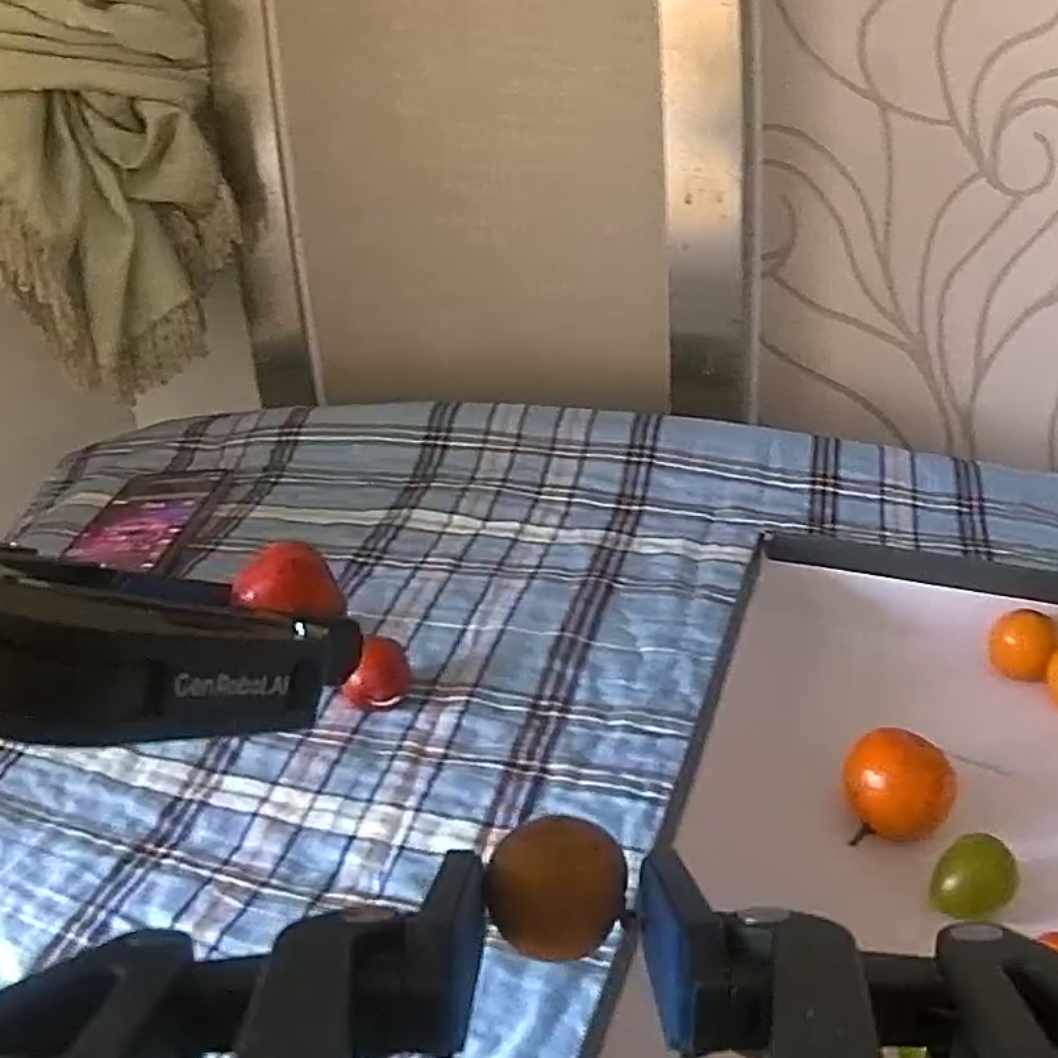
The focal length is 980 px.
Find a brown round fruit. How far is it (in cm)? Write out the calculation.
Location: (557, 873)
Edges: (555, 816), (555, 961)
Span in the image = 961 - 816 = 145 px
Actual span ≈ 2.2 cm
Distance = focal length * actual span / span in the image = 980 * 2.2 / 145 = 14.9 cm
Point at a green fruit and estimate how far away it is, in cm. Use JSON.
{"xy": [974, 879], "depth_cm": 27.5}
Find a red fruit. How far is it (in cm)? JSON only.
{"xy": [287, 577], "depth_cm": 26.3}
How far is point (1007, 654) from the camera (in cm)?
38.4
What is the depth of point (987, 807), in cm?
33.0
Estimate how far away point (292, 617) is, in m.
0.191
